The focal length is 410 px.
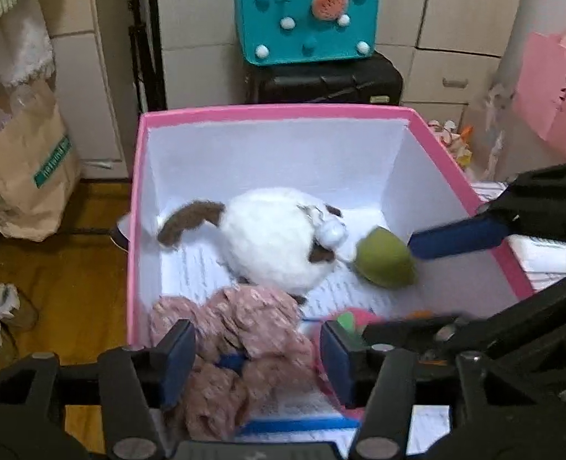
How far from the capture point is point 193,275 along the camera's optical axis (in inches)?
12.25

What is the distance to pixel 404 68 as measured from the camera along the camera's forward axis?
1.12m

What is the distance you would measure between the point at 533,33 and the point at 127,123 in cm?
124.8

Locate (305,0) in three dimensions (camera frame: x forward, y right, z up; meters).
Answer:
(0.739, 0.052, 0.458)

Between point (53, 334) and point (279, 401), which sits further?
point (53, 334)

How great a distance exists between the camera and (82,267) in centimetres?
108.5

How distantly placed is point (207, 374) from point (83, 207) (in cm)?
118.5

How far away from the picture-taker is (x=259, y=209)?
271 mm

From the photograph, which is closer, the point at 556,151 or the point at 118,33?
the point at 556,151

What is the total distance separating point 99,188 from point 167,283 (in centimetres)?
112.5

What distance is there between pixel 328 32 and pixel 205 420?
2.674 ft

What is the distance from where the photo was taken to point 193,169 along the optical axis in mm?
302

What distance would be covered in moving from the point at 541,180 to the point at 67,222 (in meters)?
1.27

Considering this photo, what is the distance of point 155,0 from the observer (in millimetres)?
759

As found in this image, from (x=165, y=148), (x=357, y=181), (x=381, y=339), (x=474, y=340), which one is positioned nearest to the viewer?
(x=474, y=340)

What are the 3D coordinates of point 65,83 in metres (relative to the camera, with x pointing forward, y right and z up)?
(1.025, -0.625, 0.430)

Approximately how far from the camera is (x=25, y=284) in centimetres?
102.2

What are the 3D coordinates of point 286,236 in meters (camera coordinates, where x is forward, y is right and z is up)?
(0.267, 0.002, -0.004)

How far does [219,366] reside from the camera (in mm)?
225

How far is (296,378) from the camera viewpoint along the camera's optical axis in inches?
8.91

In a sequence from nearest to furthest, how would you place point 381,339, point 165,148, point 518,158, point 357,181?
1. point 381,339
2. point 165,148
3. point 357,181
4. point 518,158

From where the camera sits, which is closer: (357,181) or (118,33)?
(357,181)

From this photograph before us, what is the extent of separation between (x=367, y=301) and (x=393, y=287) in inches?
0.94
